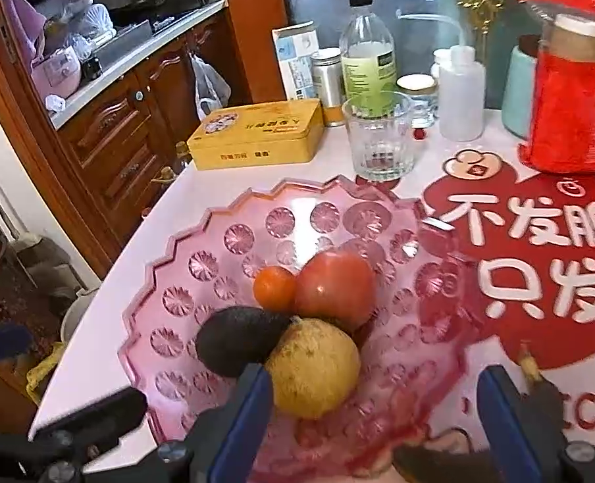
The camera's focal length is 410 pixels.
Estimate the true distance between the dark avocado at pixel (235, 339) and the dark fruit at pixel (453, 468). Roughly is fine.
Straight line: 18 centimetres.
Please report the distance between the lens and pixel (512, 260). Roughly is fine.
The camera is 35 centimetres from pixel (512, 260).
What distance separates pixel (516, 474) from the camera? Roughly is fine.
7 centimetres.
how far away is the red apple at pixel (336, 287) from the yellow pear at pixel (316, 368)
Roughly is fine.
7 centimetres or so.
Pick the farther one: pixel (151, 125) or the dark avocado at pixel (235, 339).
Pixel (151, 125) is further away.
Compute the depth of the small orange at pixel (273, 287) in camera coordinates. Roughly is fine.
It's 34 centimetres away.
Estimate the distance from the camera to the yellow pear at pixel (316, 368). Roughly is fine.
About 25 centimetres from the camera.
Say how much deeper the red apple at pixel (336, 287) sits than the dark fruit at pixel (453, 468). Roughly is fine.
9 centimetres farther.
